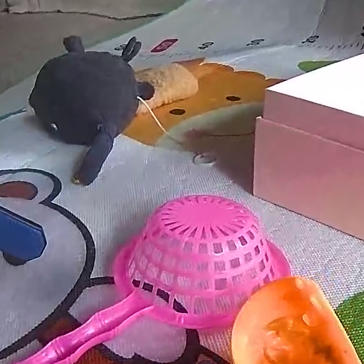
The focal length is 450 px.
Query: Which is closer to the camera if you compare the pink toy strainer located at [203, 261] and the black plush toy located at [87, 103]? Answer in JSON.
Result: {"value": "pink toy strainer"}
Query: Length of the straight line joining the surface at [84, 357] and the black plush toy located at [87, 103], in cm? Answer in JSON.
Result: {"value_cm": 19.7}
Query: Give me the range from the camera to the surface at [84, 357]. Answer in cm. Answer in JSON.
Result: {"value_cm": 17.6}
Query: In terms of distance to the camera, which is greater: the surface at [186, 27] or the surface at [360, 354]? Answer in JSON.
Result: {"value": "surface at [186, 27]"}
Query: Tell me which of the surface at [28, 58] and the surface at [201, 82] sits nearer to the lens. Answer in JSON.
Result: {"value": "surface at [201, 82]"}
